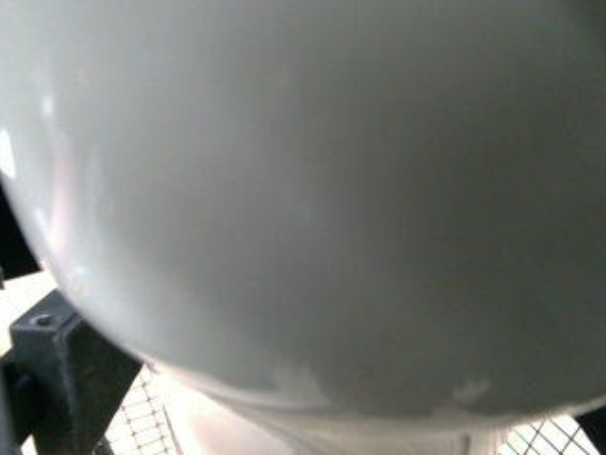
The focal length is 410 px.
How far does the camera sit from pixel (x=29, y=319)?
7 cm, roughly.
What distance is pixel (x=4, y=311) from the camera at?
Pixel (x=4, y=311) sits about 41 cm away.
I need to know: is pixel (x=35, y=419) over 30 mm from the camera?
Yes.
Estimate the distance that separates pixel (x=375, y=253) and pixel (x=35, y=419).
Looks like 6 cm.
